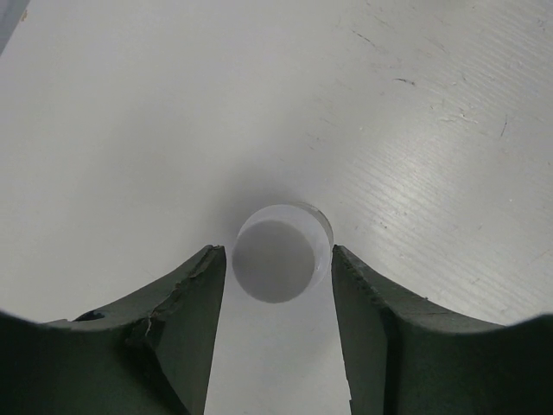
the spot at pixel x=296, y=185 distance from lens (cm):
23.8
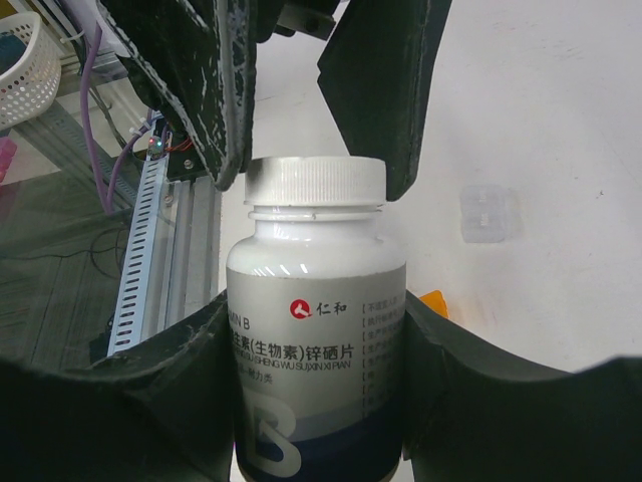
the spot at pixel x=343, y=464 distance from lens (cm):
9.5
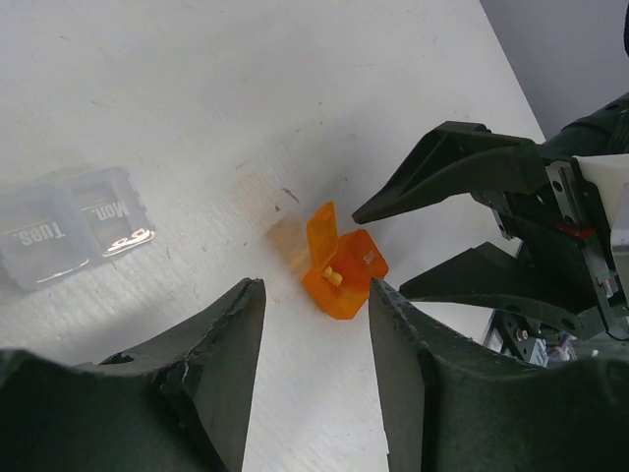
the spot at pixel x=302, y=343 distance from lens (cm):
24.8
